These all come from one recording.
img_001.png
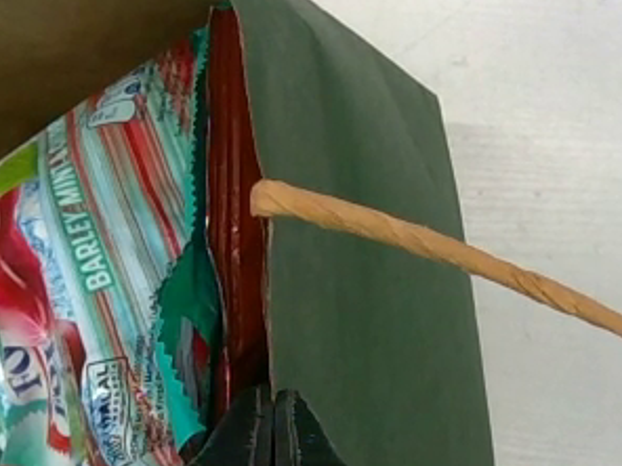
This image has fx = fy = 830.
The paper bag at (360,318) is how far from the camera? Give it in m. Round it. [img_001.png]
0.17 metres.

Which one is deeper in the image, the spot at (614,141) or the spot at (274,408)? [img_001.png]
The spot at (614,141).

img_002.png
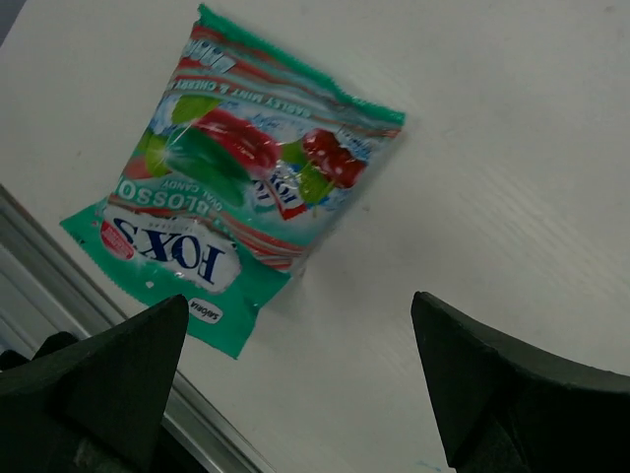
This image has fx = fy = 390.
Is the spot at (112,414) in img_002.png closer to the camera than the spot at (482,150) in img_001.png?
Yes.

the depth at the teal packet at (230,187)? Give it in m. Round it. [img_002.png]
0.20 metres.

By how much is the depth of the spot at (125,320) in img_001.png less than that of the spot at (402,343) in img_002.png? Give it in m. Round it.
0.05 metres.

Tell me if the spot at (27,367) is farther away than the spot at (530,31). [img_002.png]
No.

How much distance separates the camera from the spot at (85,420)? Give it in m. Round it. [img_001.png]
0.17 metres.

